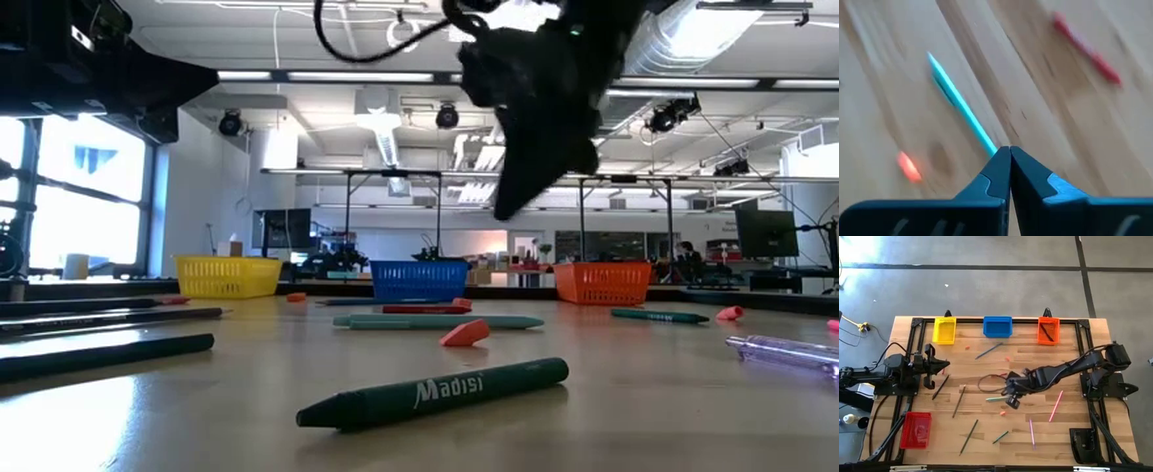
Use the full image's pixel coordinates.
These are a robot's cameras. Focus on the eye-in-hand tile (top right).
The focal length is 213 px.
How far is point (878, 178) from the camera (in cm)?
19.5
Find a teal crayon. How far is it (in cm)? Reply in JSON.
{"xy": [962, 109], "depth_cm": 19.0}
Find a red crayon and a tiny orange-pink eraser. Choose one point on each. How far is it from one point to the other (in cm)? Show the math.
Red crayon: pixel (1086, 48), depth ≈ 18.6 cm
Tiny orange-pink eraser: pixel (909, 166), depth ≈ 19.2 cm
Gap across the image ≈ 18.9 cm
Depth gap = 19.2 - 18.6 = 0.6 cm
Straight-line distance = √(gap across the image² + depth gap²) = √(18.9² + 0.6²) = 18.9 cm
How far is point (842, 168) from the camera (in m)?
0.200
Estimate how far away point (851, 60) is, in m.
0.212
